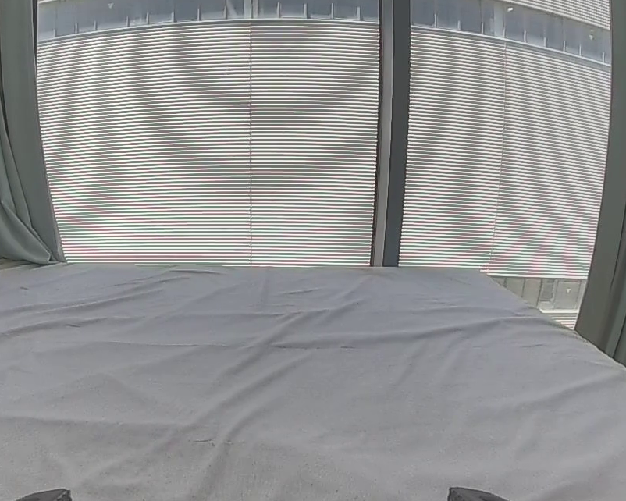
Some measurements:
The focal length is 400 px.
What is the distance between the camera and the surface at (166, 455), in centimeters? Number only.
46
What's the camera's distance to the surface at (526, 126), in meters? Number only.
1.48
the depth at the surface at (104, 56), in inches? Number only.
53
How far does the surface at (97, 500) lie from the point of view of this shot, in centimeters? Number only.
37
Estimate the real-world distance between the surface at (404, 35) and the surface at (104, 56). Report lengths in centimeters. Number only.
110
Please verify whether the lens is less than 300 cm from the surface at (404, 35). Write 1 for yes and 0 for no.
1
